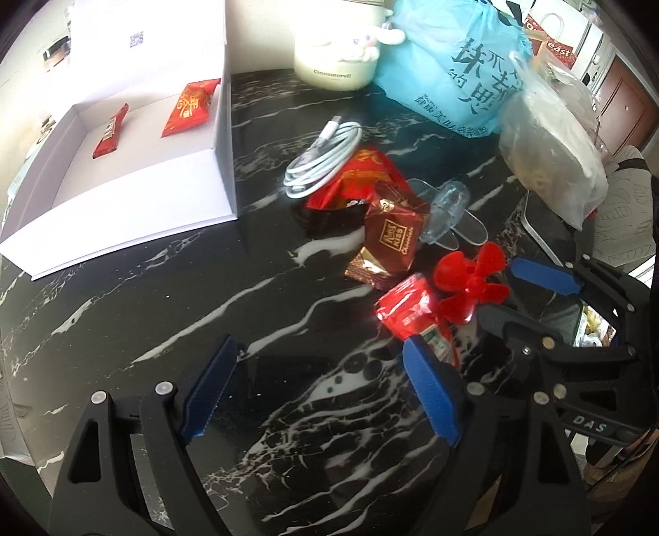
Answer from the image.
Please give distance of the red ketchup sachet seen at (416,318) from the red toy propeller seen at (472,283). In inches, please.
1.6
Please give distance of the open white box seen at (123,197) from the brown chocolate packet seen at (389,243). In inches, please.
6.2
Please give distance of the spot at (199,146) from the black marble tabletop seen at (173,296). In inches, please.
5.2
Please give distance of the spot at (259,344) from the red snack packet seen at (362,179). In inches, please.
4.4
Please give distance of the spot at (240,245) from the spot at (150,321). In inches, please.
2.9
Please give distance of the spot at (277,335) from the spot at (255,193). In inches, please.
3.9
